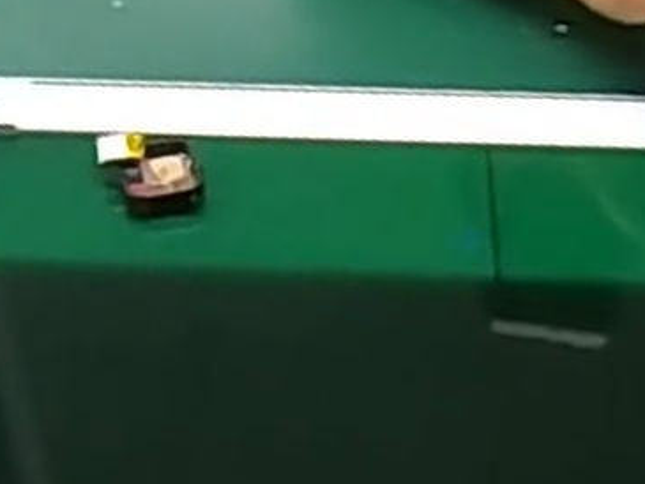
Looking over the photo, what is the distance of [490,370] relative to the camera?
1084 mm

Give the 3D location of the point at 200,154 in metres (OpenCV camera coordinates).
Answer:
(-0.059, -0.042, 0.669)

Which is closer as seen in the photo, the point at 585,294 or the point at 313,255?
the point at 313,255

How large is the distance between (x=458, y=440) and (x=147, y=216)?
19.31 inches

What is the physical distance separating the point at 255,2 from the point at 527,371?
0.39 metres

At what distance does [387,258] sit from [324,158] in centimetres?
5.8

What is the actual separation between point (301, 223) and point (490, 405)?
45.9 centimetres

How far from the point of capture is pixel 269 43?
2.908 ft

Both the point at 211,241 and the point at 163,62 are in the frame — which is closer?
the point at 211,241

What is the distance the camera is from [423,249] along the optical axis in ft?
2.21

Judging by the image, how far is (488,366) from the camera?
1.08m

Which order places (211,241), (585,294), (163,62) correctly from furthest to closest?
(585,294)
(163,62)
(211,241)

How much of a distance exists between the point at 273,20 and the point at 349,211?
247 millimetres

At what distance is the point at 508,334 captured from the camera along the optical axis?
3.567ft

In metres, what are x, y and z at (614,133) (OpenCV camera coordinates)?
(0.147, -0.055, 0.696)

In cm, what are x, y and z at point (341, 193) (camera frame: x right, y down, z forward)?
(0.9, -2.3, 66.9)

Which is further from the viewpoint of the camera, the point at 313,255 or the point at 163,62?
the point at 163,62

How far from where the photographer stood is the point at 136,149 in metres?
0.66

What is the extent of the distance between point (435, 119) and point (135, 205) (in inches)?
6.43

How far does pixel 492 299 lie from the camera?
107.4cm

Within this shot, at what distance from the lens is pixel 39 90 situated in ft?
2.36

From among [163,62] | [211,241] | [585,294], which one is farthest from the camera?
[585,294]

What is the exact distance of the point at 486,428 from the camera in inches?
42.67
